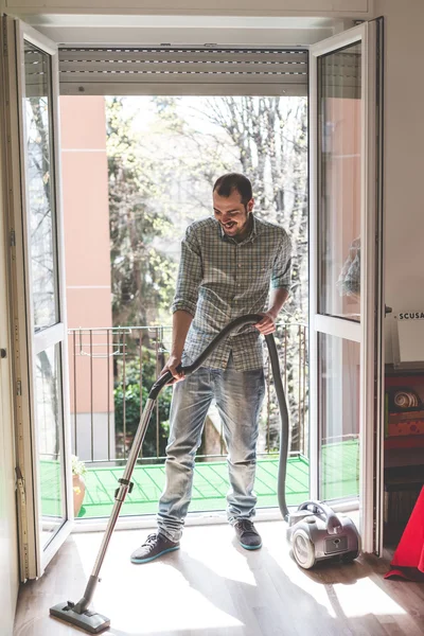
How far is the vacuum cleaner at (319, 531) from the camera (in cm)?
299.2
